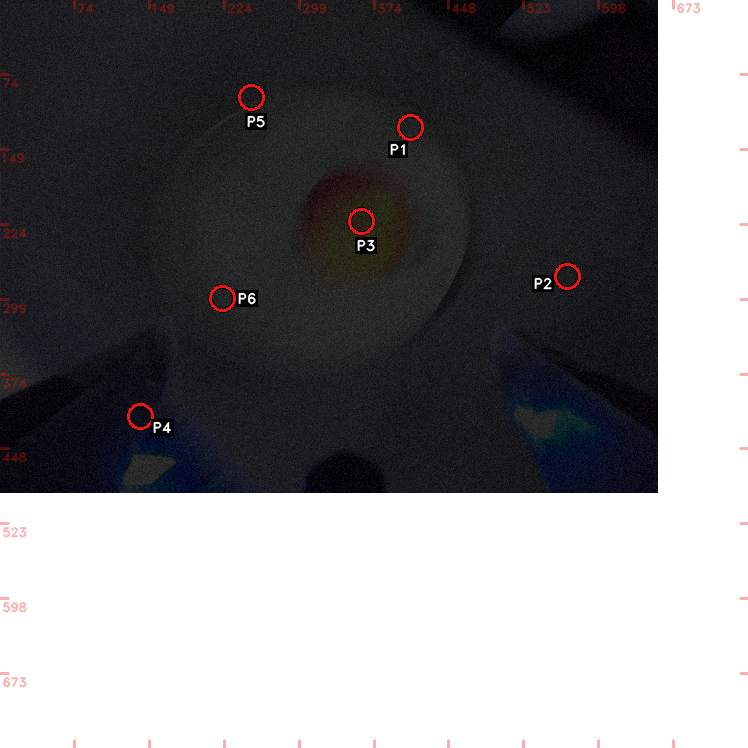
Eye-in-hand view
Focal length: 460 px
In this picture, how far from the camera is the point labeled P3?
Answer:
about 260mm
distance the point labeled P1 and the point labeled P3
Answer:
about 133mm
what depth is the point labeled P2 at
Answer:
about 316mm
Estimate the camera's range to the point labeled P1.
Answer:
about 360mm
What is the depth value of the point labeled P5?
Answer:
about 372mm
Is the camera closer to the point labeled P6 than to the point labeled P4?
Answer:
no
